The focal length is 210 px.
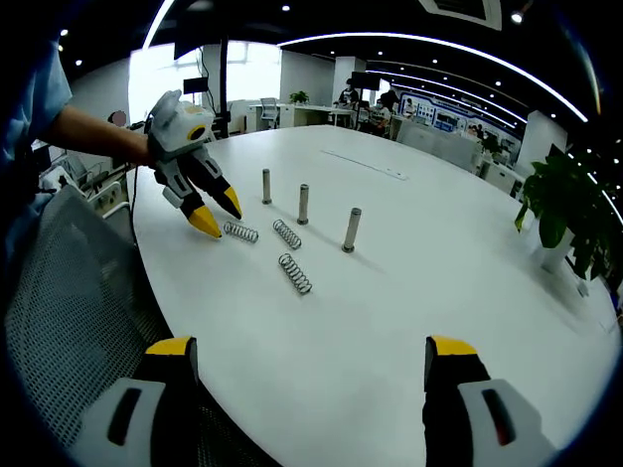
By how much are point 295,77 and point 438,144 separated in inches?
208.91

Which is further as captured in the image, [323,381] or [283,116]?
[283,116]

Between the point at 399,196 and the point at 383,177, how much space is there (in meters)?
0.11

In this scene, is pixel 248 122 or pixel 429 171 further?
pixel 248 122

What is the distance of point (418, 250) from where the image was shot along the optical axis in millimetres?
277

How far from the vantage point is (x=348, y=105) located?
12.378 feet

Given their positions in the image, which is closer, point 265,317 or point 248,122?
point 265,317

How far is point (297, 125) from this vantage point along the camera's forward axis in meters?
3.66

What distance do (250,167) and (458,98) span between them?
7294mm

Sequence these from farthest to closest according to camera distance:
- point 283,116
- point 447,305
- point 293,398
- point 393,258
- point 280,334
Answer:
point 283,116 > point 393,258 > point 447,305 > point 280,334 > point 293,398

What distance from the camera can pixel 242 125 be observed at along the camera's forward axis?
171.50 inches

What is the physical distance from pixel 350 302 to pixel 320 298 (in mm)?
31

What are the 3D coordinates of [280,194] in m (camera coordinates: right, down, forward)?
(-0.057, -0.073, 0.381)

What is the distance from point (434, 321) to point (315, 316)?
0.13 meters

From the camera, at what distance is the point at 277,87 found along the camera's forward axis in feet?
14.35

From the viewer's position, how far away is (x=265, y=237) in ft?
0.90

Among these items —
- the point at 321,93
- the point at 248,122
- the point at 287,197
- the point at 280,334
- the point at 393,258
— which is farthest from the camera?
the point at 321,93

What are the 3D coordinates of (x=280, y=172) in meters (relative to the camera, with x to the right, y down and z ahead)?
(-0.072, -0.144, 0.475)

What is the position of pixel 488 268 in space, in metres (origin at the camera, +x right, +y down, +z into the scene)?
(0.293, 0.055, 0.252)

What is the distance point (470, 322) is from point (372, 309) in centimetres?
12.9

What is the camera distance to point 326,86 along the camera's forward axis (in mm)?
5286

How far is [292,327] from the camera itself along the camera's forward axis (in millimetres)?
175

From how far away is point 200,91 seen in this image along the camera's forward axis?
9.908 ft
